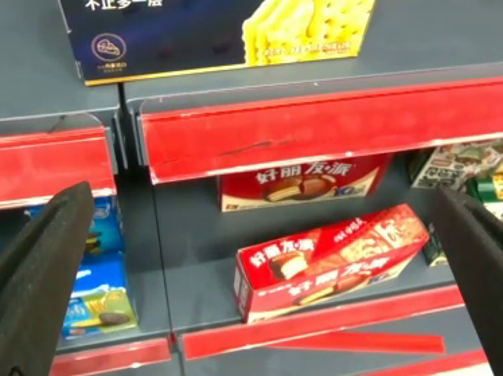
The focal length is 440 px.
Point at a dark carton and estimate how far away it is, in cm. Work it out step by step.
Pixel: (209, 18)
Edge pixels: (66, 28), (366, 28)
Size in pixels = 366 - 66 = 300 px
Physical size ≈ 15.8 cm
Distance = focal length · physical size / size in pixels = 440 · 15.8 / 300 = 23.2 cm
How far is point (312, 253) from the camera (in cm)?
51.9
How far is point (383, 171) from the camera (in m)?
0.643
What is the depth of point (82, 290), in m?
0.465
